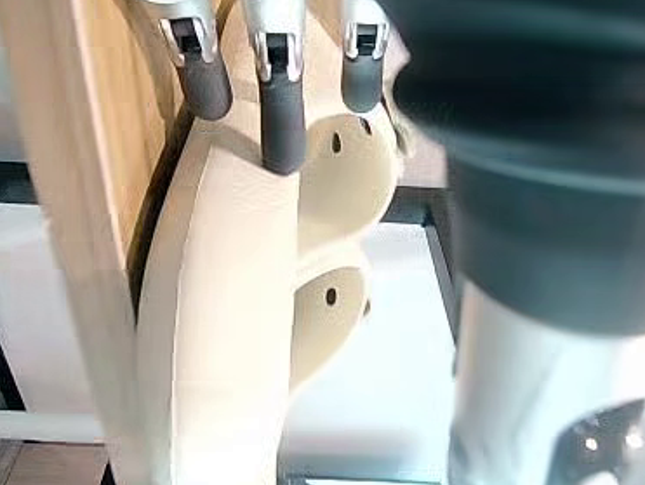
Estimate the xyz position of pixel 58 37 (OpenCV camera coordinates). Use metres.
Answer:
(-0.032, -0.025, 0.060)

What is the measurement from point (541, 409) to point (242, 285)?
0.06m

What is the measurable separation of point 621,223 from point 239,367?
0.229 feet

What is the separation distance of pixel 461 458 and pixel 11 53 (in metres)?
0.08

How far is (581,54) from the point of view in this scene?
47 mm

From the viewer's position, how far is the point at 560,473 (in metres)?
0.07

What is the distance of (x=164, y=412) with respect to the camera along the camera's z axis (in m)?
0.10

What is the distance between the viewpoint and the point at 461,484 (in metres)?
0.09

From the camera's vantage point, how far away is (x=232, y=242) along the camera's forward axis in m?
0.10

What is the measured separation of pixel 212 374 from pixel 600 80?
0.08m

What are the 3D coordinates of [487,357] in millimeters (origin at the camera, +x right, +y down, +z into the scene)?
(20, 14, 65)

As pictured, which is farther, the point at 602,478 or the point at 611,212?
the point at 602,478

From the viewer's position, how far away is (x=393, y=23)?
0.06 m

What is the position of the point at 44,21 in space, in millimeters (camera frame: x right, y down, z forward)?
(-33, -26, 59)

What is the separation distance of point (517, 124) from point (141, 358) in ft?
0.24

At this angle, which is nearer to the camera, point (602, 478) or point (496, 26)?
point (496, 26)

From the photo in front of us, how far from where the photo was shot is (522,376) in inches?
2.47

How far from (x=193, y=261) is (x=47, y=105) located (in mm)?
39

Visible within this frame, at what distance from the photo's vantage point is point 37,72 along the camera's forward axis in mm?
62

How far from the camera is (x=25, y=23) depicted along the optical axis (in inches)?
2.30
